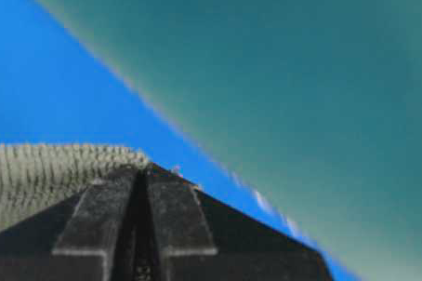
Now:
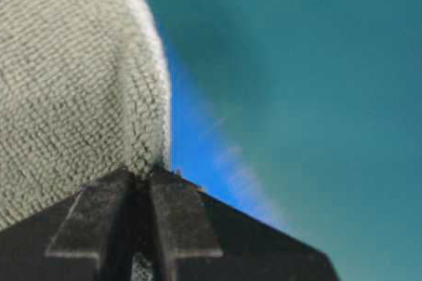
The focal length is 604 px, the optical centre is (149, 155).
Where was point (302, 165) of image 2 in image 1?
[198, 103]
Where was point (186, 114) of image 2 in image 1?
[126, 89]
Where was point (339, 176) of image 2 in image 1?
[219, 104]
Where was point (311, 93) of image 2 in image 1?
[191, 61]
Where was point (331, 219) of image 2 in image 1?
[221, 129]
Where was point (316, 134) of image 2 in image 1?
[200, 83]
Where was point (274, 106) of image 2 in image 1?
[174, 74]
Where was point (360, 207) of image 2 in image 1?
[235, 118]
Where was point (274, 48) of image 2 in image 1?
[165, 42]
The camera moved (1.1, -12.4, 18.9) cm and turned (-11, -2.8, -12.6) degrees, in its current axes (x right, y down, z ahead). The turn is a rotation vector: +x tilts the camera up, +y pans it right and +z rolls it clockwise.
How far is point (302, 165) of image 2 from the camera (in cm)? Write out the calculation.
Same point in image 1: (198, 103)
Lens distortion: small
Corrected for the turn = (198, 103) rotated by (11, 2.8, 12.6) degrees = (254, -1)
Parallax in y = -1 - 165 = -166 px
Pixels from centre = -1 - 155 = -156 px
Depth = (focal length * move down - pixels from centre * move ahead) / parallax = (604 * (-12.4) - (-156) * 18.9) / (-166) = (-7489.6 - (-2948.4)) / (-166) = -4541.2 / (-166) = 27.4 cm
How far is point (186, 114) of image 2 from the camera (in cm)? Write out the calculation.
Same point in image 1: (126, 89)
Lens distortion: small
Corrected for the turn = (126, 89) rotated by (11, 2.8, 12.6) degrees = (184, -32)
Parallax in y = -32 - 114 = -146 px
Pixels from centre = -32 - 155 = -187 px
Depth = (focal length * move down - pixels from centre * move ahead) / parallax = (604 * (-12.4) - (-187) * 18.9) / (-146) = (-7489.6 - (-3534.3)) / (-146) = -3955.3 / (-146) = 27.1 cm
